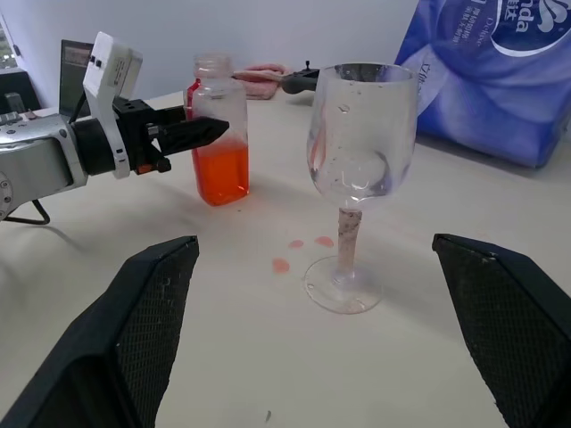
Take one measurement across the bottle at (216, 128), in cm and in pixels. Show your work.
True size ≈ 16.6 cm
Endpoints: (211, 53), (223, 205)
Size in pixels = √((223 − 211)² + (205 − 53)²) = 152 px
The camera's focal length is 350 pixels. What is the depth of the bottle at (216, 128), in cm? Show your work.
Distance from the camera = focal length × true size / size in pixels = 350 × 16.6 / 152 = 38.2 cm
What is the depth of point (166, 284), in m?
0.078
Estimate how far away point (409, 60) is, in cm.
55.4
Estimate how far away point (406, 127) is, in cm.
22.3
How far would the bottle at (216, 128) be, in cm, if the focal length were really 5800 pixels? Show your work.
Distance from the camera = focal length × true size / size in pixels = 5800 × 16.6 / 152 = 633.4 cm
